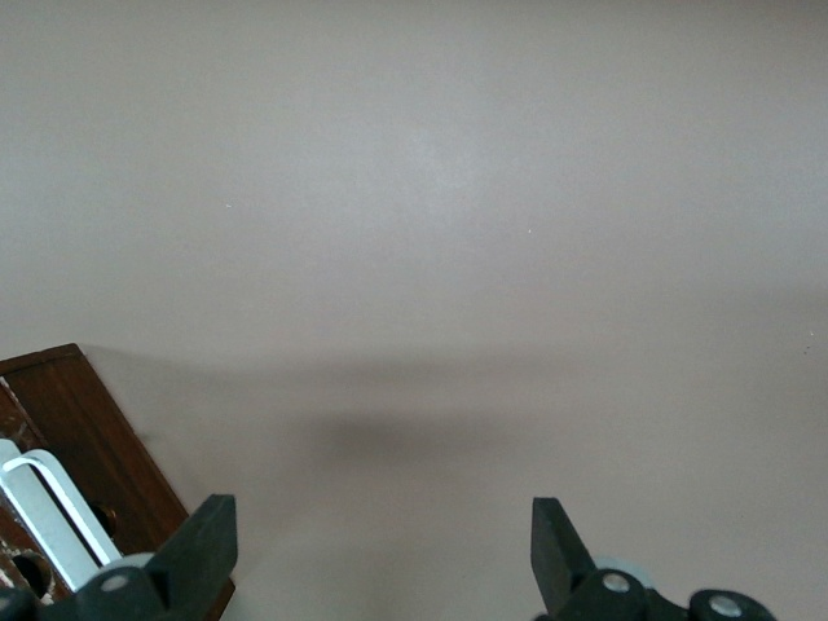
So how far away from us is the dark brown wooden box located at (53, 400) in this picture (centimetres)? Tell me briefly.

Roughly 49.8 centimeters from the viewpoint.

